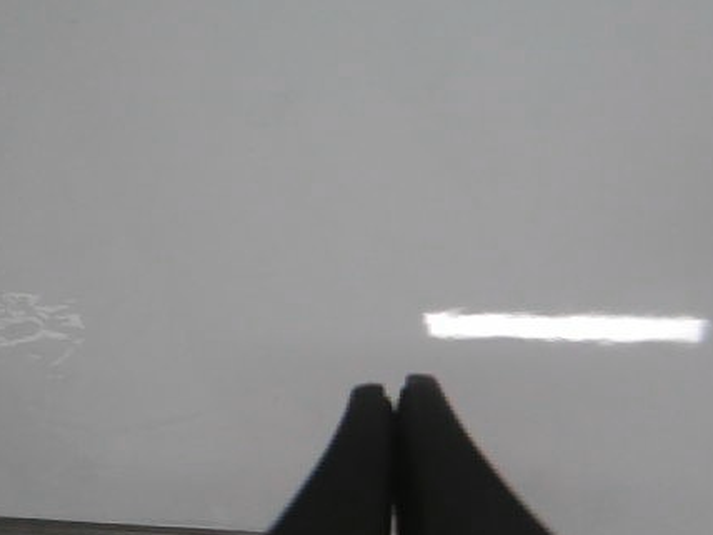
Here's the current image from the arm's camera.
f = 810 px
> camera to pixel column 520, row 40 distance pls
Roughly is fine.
around 0.38 m
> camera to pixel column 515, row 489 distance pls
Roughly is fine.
around 0.36 m
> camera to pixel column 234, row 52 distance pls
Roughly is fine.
around 0.40 m
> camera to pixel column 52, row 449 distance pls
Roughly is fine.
around 0.40 m
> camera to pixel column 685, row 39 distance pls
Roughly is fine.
around 0.36 m
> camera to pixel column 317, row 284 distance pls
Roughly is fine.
around 0.38 m
